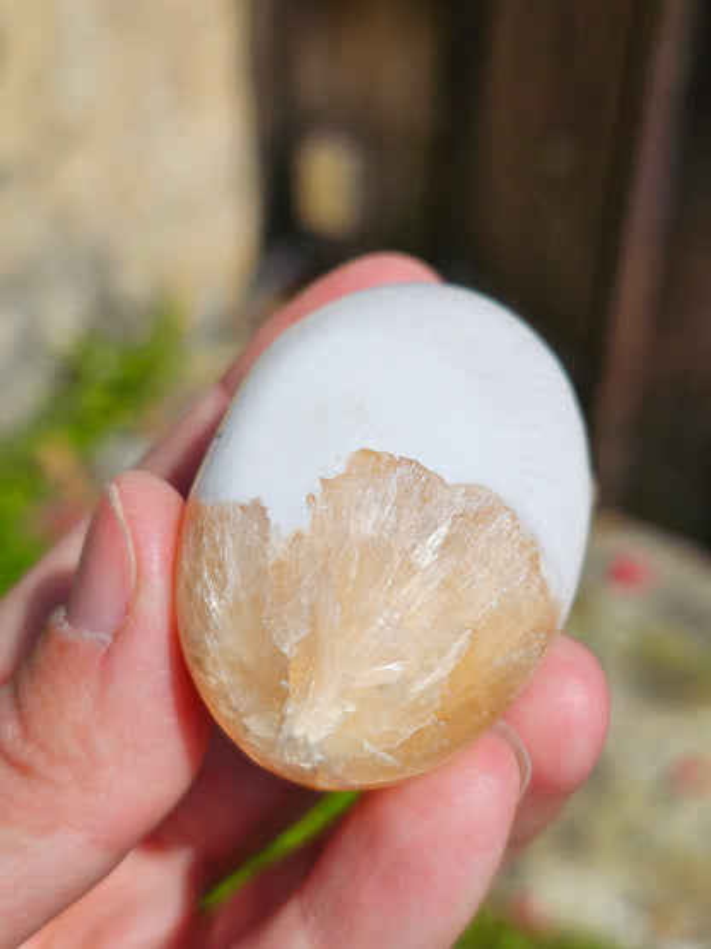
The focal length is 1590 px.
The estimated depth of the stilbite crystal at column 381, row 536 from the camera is 152 millimeters.
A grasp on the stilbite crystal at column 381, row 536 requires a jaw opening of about 38 millimeters.
